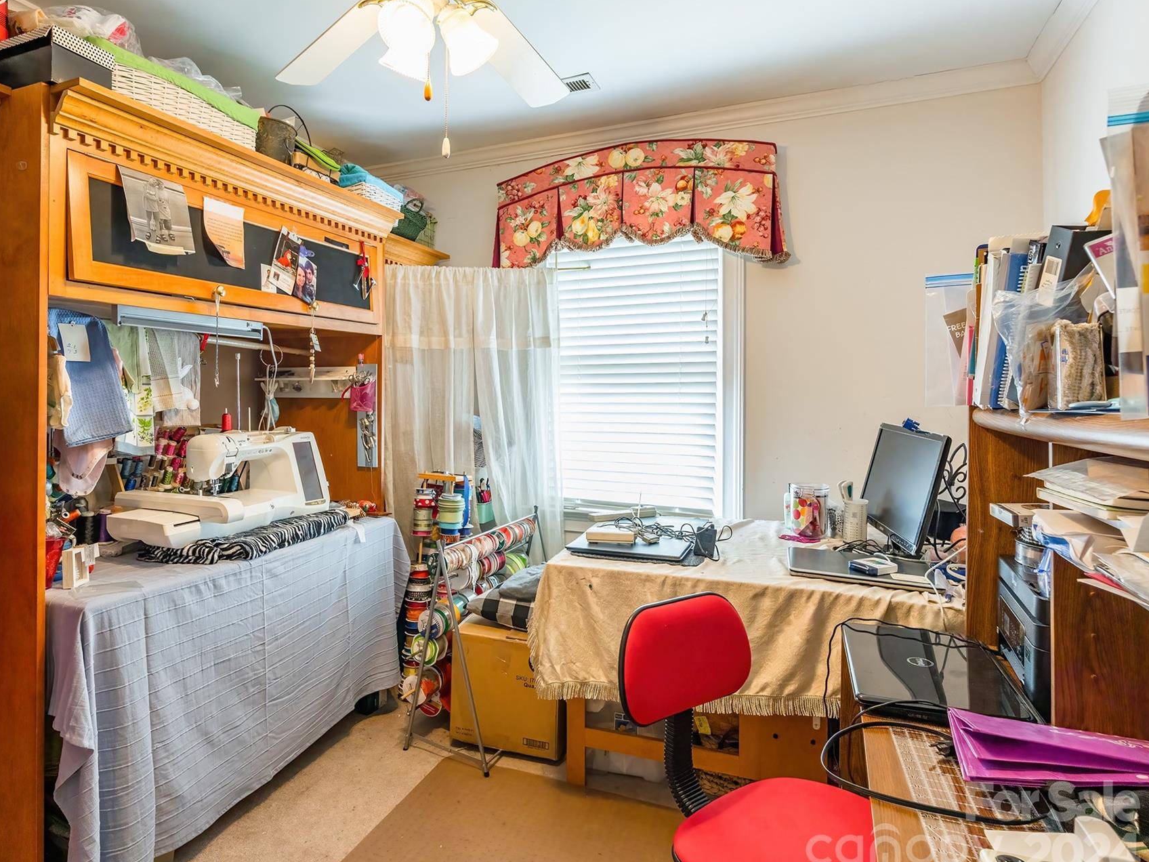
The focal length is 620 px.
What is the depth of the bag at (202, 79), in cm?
185.9
